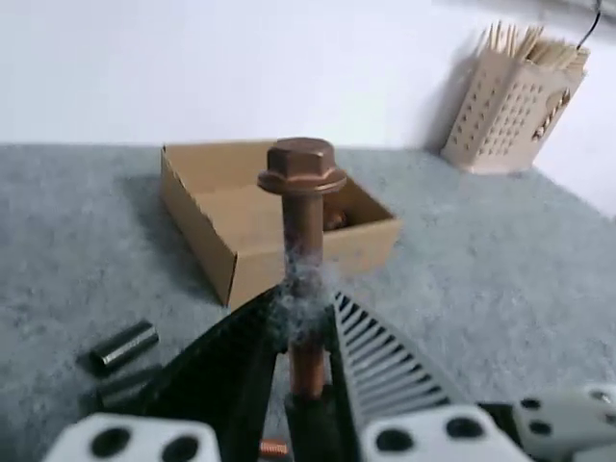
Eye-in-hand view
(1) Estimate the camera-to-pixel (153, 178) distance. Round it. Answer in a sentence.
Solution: I'd say 0.42m.
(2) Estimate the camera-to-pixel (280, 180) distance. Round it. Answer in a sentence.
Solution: I'd say 0.11m.
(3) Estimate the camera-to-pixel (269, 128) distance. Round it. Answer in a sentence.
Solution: I'd say 0.53m.
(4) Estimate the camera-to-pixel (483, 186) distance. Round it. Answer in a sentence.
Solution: I'd say 0.61m.
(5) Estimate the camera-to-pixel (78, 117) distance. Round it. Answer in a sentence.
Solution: I'd say 0.42m.
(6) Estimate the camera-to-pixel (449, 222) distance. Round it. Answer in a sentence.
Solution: I'd say 0.49m.
